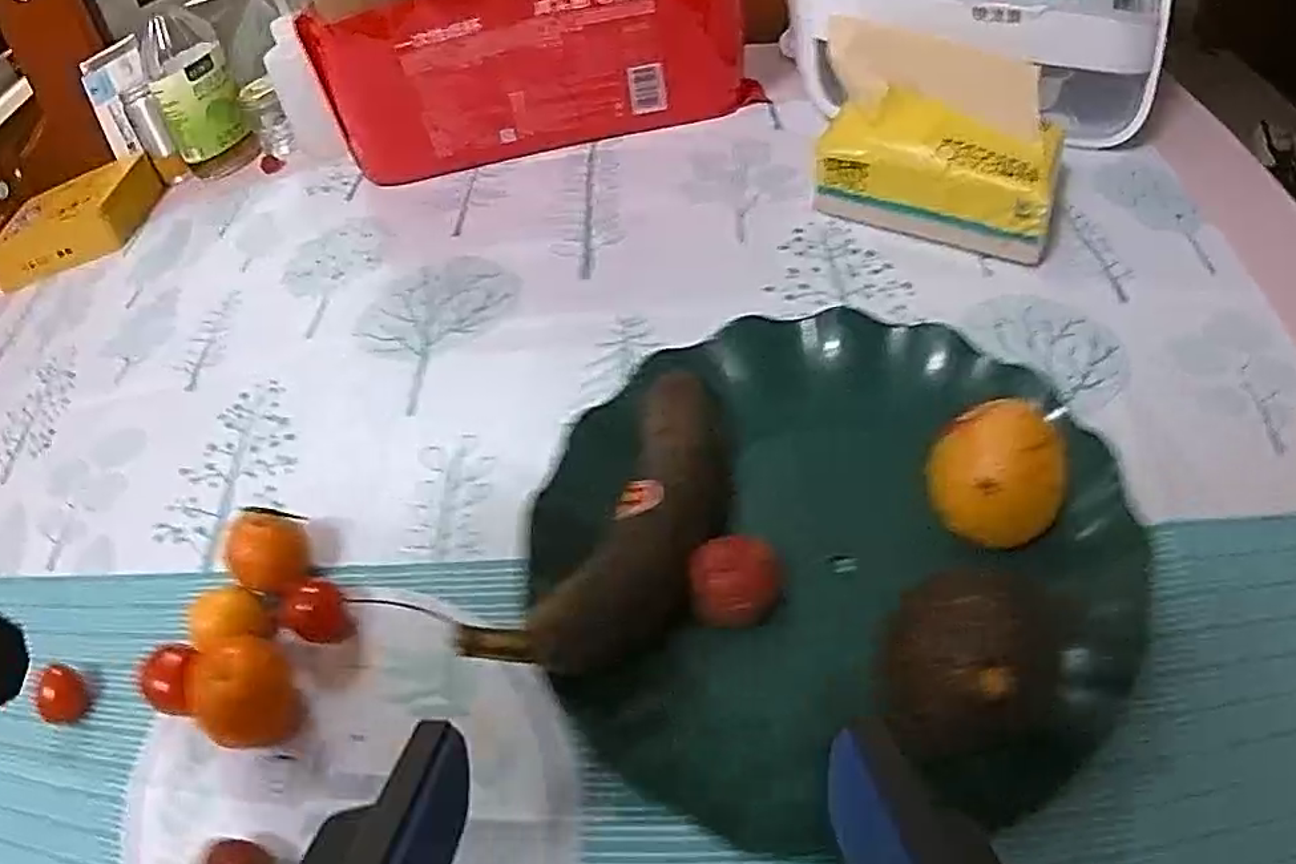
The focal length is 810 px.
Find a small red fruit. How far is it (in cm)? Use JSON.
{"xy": [733, 578], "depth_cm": 27.7}
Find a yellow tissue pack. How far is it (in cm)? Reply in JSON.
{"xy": [939, 177], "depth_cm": 38.1}
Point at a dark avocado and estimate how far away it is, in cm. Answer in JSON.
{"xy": [965, 662], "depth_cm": 21.2}
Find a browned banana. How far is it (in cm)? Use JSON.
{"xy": [646, 529], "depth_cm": 28.5}
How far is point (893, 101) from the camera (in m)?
0.38
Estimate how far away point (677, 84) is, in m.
0.49
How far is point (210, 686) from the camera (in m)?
0.28
